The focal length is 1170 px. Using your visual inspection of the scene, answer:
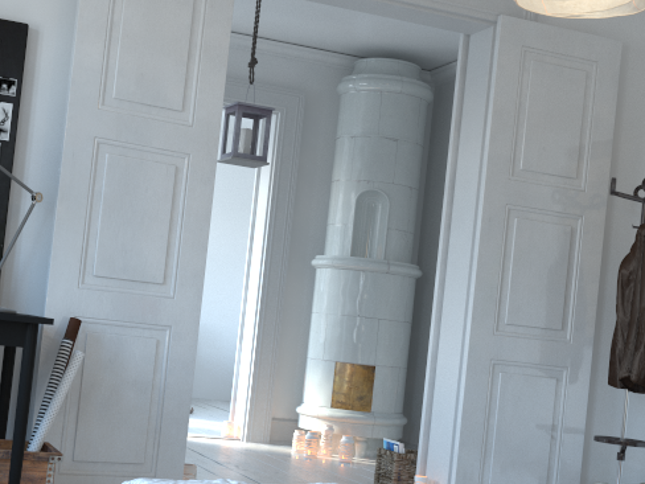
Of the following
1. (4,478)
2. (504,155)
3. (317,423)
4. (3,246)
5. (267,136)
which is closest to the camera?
(4,478)

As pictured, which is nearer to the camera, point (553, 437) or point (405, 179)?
point (553, 437)

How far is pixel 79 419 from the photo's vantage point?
4.61 m

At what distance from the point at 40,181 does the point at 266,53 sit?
3.83 metres

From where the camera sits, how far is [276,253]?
826cm

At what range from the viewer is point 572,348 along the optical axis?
5.54 metres

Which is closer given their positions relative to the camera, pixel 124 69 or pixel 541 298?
pixel 124 69

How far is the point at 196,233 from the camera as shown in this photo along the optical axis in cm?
488

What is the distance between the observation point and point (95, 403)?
183 inches

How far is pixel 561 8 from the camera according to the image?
2784mm

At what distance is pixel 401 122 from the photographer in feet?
26.5

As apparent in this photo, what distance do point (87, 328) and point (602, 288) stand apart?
8.30 feet

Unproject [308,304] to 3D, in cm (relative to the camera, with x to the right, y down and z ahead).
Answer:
(-10, 45, 839)

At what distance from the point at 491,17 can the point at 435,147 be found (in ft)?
10.5

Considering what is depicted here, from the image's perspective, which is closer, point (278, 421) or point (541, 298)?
point (541, 298)

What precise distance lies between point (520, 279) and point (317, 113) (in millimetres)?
3355

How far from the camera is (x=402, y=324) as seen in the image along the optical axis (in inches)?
315

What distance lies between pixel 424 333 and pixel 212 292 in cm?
425

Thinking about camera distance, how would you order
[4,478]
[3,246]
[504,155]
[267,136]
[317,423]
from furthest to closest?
[317,423], [267,136], [504,155], [3,246], [4,478]

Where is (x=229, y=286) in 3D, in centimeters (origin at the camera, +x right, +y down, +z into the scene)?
(-98, 47, 1233)

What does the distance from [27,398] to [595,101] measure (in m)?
3.09

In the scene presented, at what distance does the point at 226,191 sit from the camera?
12353mm

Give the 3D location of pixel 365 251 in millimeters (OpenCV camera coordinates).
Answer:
(294, 70, 8088)
